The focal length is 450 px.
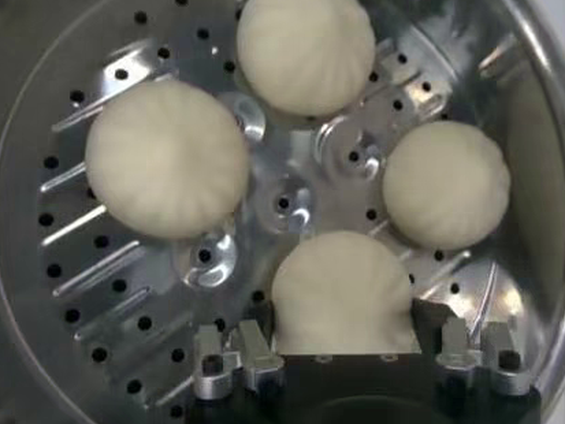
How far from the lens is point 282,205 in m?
0.257

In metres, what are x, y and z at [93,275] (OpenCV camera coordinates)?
(-0.093, 0.032, 0.233)

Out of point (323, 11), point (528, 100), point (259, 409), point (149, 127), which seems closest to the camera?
point (259, 409)

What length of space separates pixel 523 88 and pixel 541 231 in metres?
0.084

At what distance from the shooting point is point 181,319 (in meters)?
0.238

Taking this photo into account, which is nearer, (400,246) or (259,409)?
(259,409)

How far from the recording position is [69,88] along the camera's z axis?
24.2 centimetres

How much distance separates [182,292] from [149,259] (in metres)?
0.024

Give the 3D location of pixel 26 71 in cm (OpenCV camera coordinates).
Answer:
(-12.4, -6.9, 23.1)

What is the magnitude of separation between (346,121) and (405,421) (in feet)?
0.597

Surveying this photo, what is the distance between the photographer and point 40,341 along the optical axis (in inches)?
8.74

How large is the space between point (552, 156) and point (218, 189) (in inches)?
7.21

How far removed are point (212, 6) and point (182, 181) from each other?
0.119m

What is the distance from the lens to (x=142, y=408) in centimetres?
22.9

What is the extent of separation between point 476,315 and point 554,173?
3.76 inches

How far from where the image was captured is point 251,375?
15.0 cm

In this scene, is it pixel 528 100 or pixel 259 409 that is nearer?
pixel 259 409

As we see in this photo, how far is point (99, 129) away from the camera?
206mm

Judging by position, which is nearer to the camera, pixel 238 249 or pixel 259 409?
pixel 259 409

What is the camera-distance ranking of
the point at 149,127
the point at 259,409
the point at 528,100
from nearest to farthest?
the point at 259,409
the point at 149,127
the point at 528,100

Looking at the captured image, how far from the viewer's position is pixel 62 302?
0.228m

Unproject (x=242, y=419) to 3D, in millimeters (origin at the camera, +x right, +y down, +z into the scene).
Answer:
(-12, 62, 137)

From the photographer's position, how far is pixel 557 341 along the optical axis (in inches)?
8.35
